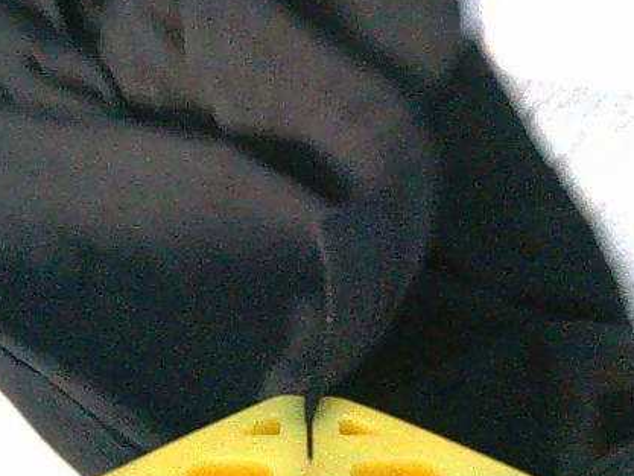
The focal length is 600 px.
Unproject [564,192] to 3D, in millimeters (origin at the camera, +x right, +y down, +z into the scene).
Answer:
(90, -17, 217)

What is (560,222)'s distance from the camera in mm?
216

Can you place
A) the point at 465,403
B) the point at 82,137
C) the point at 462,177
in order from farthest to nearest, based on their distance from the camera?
the point at 82,137, the point at 462,177, the point at 465,403

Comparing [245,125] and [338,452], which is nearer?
[338,452]

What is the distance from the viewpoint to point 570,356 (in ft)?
0.657

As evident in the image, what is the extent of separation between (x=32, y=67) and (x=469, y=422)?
255 mm

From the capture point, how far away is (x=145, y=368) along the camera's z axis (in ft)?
0.823

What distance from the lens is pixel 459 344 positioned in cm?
21.2

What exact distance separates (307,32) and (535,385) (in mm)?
154

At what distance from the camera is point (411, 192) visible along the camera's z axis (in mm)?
215

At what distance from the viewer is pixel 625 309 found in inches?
8.15

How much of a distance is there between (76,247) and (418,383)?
6.71 inches

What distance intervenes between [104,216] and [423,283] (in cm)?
15.0

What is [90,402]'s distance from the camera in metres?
0.248

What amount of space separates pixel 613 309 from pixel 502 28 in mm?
112

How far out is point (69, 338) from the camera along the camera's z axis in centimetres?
26.0

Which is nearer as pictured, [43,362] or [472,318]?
[472,318]

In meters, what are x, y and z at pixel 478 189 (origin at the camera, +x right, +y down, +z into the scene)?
(0.060, -0.018, 0.223)

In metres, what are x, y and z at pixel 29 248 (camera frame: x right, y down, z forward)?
(-0.140, 0.005, 0.285)

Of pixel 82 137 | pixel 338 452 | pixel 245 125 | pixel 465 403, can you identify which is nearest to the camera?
pixel 338 452

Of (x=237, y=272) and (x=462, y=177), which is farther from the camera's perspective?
(x=237, y=272)

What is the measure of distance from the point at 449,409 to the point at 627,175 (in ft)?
0.339

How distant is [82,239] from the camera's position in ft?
0.912
